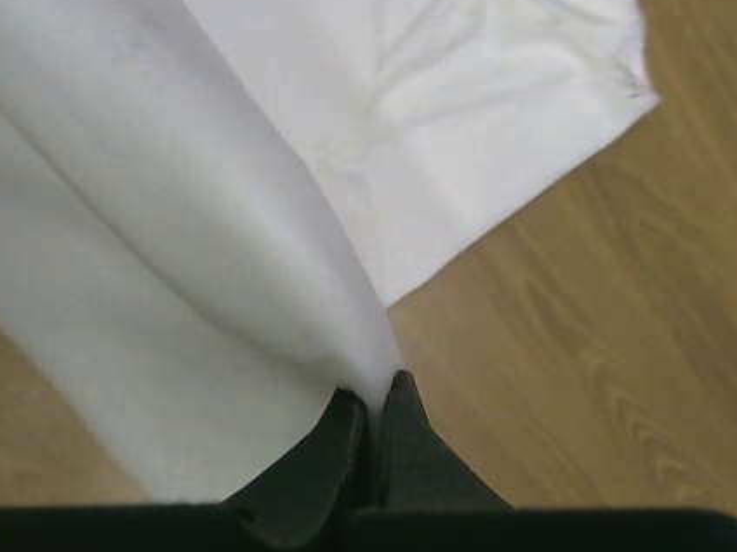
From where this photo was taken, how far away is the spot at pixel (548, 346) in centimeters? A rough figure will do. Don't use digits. thirty-two centimetres
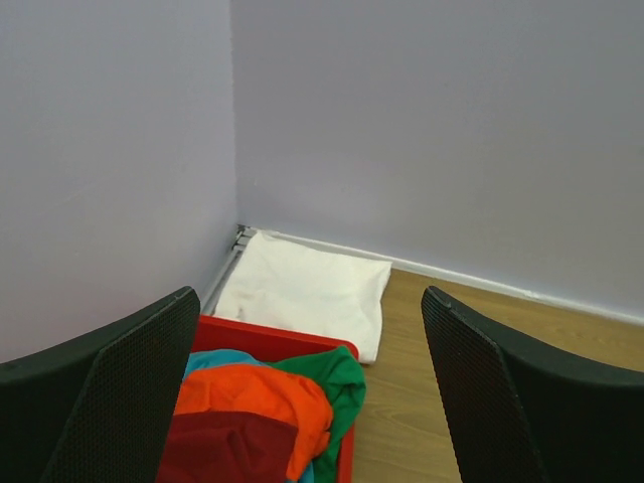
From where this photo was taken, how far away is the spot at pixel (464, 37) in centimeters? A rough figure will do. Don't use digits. fifty-five centimetres
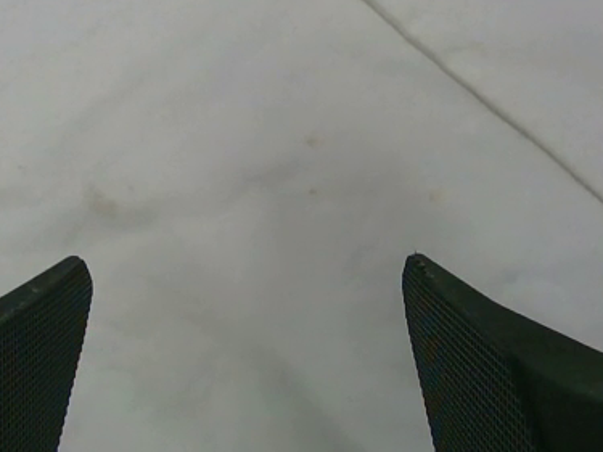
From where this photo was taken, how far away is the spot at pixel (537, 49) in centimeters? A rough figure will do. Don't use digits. twenty-three centimetres
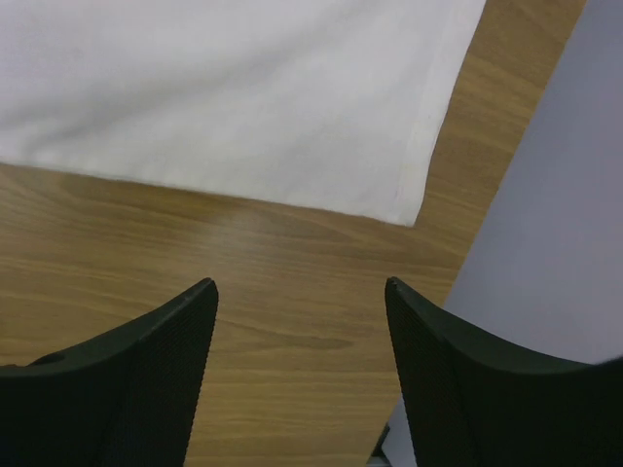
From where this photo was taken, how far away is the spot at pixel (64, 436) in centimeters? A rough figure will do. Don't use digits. six centimetres
